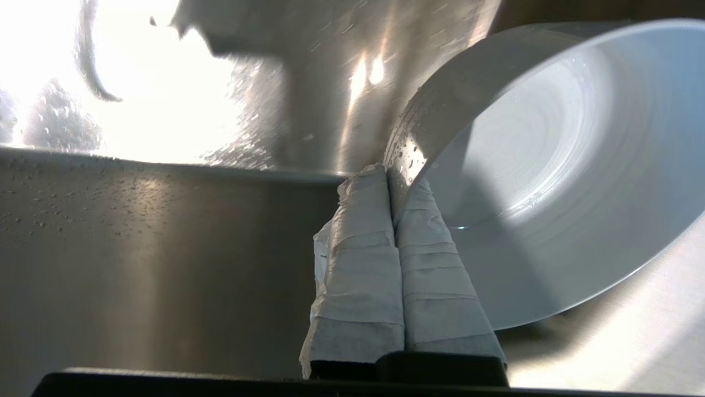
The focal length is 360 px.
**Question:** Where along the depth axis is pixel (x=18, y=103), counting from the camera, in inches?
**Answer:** 9.7 inches

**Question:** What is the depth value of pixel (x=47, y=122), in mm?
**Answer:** 259 millimetres

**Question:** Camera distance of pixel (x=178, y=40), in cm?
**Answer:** 26.7 centimetres

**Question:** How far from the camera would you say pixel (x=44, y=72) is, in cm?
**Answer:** 24.5 centimetres

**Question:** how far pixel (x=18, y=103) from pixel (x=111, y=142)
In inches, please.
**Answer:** 2.3 inches

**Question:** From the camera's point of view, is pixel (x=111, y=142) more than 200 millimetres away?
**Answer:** Yes

